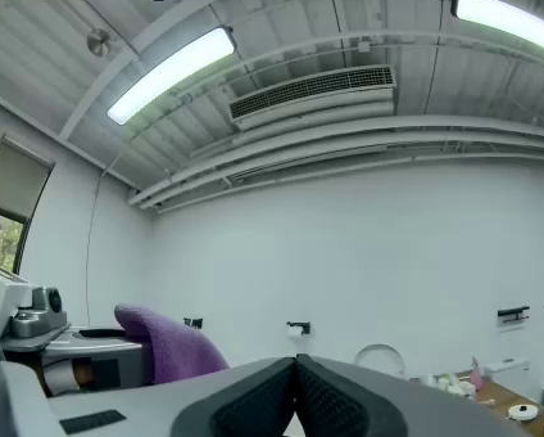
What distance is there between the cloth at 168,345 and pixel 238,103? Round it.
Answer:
Roughly 1.8 metres.
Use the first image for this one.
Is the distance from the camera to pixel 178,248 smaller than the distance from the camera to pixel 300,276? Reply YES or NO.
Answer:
NO.
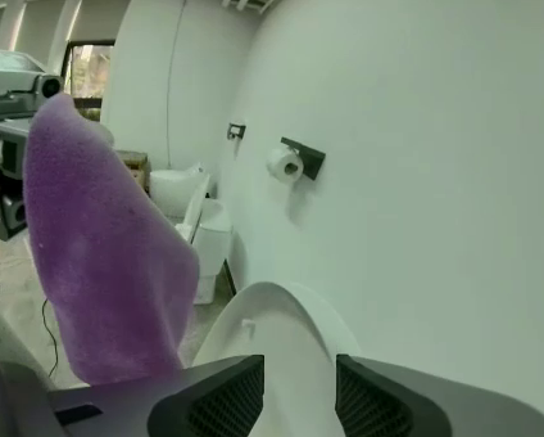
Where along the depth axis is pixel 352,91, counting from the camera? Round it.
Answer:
Roughly 0.5 metres.
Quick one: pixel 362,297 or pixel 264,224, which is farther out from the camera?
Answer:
Pixel 264,224.
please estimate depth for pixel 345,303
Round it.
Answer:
Roughly 0.4 metres.
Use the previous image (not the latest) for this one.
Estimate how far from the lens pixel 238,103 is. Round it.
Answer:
Roughly 1.5 metres.
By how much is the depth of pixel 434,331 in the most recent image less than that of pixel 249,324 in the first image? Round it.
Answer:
1.3 metres.
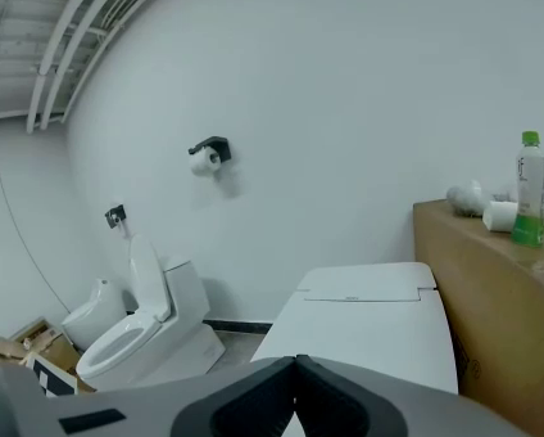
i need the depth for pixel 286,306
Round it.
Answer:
Roughly 0.5 metres.
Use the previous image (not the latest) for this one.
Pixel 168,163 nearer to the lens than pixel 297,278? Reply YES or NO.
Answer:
NO.
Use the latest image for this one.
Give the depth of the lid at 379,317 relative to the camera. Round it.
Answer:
Roughly 0.3 metres.
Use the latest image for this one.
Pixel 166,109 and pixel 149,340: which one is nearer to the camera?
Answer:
Pixel 149,340.
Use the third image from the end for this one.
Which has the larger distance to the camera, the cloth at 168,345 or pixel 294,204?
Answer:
Pixel 294,204.
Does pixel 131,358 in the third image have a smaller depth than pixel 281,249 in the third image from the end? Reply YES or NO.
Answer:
YES.
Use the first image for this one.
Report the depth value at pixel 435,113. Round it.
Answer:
Roughly 1.4 metres.
